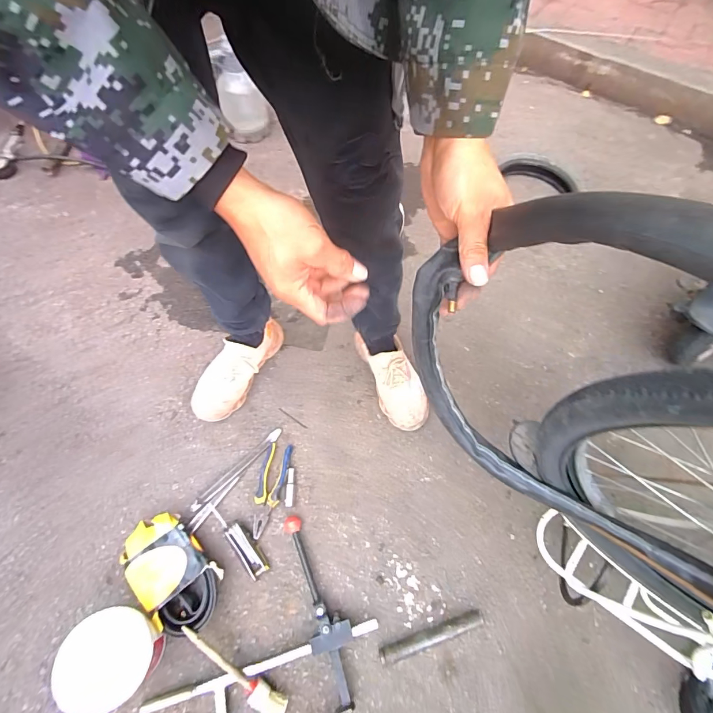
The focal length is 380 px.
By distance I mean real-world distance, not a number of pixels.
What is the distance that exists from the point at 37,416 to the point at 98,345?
0.666 ft

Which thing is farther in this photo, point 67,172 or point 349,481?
point 67,172

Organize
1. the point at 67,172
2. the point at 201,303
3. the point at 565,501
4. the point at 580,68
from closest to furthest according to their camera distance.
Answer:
the point at 565,501, the point at 201,303, the point at 67,172, the point at 580,68

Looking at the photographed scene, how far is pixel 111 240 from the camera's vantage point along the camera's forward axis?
111.0 centimetres

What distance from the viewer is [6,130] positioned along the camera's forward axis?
1.283m

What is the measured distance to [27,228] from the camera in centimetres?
111.8

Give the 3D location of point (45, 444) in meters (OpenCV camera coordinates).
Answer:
(-0.670, 0.189, 0.825)

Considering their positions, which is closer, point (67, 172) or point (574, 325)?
point (574, 325)

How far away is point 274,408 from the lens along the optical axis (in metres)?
0.902

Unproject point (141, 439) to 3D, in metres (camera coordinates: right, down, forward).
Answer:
(-0.476, 0.183, 0.845)

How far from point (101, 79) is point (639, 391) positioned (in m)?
0.445

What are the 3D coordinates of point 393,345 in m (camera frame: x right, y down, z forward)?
(0.085, -0.024, 0.874)

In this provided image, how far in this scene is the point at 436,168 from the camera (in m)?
0.331

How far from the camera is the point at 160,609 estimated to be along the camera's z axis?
648 mm

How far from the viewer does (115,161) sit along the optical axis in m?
0.279

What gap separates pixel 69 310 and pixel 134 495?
538mm

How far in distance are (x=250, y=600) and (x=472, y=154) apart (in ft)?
2.602

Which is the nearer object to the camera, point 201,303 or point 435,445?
point 435,445

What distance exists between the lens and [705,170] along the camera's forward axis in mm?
1406

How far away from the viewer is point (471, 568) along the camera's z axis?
2.499ft

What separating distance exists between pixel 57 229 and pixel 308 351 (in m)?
0.847

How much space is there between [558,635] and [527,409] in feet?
1.478

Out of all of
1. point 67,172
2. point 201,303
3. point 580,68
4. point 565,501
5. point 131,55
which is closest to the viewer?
point 131,55
